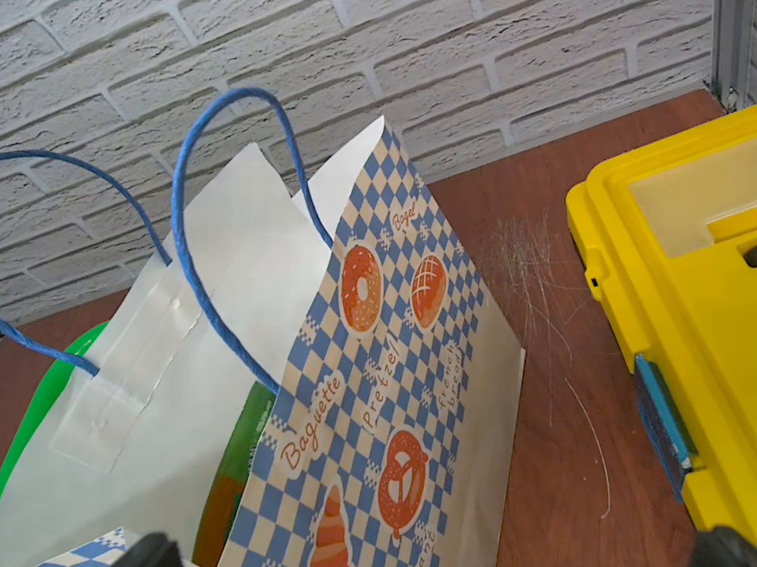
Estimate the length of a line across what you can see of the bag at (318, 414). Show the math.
Actual span: about 31.1 cm
Edges: (72, 377), (511, 444)
Span in pixels = sqrt((511 - 72)^2 + (444 - 377)^2) = 444 px
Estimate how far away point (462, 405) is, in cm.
38.4
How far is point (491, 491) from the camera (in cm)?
41.6
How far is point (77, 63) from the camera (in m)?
0.611
